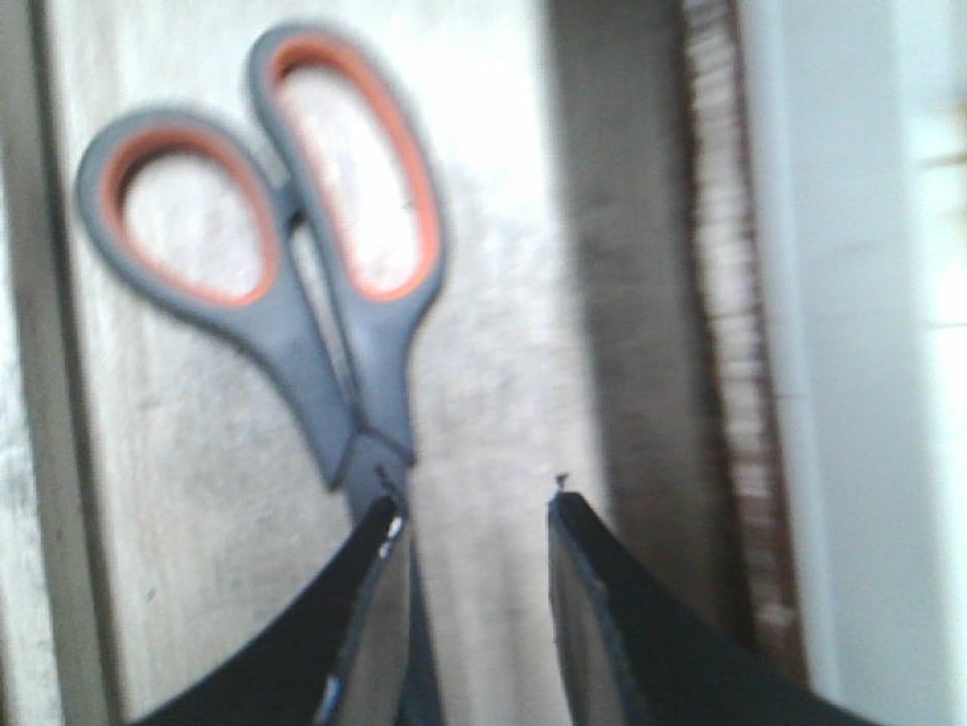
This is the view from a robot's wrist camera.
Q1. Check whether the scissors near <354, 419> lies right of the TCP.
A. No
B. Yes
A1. A

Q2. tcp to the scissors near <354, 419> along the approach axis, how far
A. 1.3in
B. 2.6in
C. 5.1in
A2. B

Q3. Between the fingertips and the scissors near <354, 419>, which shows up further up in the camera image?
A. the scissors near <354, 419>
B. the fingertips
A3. A

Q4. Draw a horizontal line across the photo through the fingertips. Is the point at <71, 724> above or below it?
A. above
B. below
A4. B

